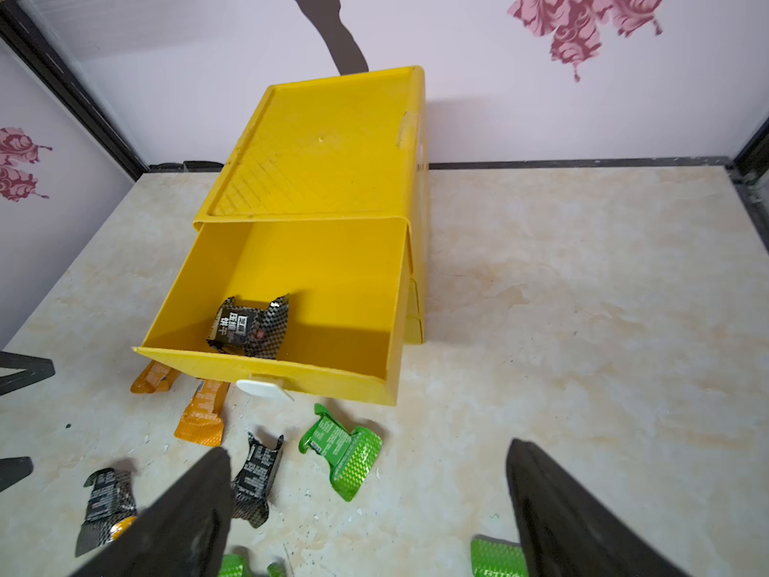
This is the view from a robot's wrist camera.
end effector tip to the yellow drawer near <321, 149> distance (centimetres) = 27.1
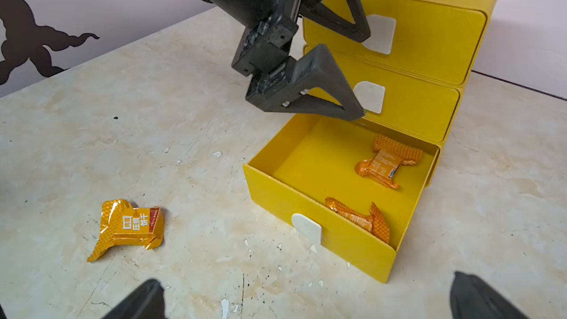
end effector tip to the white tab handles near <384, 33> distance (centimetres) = 26.0
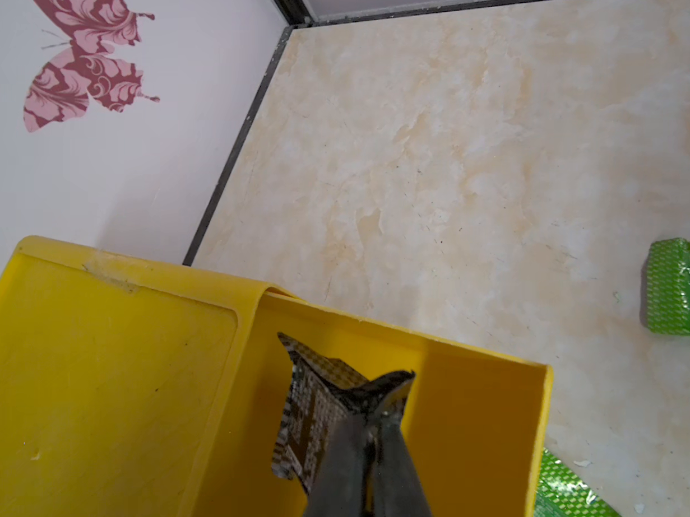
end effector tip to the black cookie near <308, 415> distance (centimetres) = 1.5
